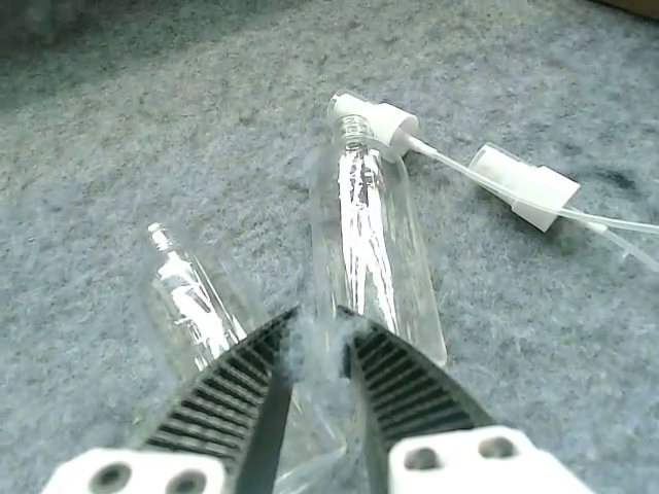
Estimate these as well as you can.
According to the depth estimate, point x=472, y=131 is 23 cm from the camera.
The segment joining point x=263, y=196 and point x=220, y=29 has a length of 13 cm.
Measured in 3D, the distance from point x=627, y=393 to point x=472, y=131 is 13 cm.
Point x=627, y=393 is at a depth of 16 cm.
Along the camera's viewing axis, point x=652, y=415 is 16 cm out.
